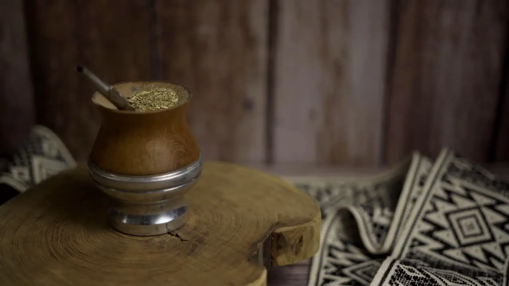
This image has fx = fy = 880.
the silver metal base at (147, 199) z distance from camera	682 mm
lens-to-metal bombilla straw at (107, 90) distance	661 mm
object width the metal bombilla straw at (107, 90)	9 mm
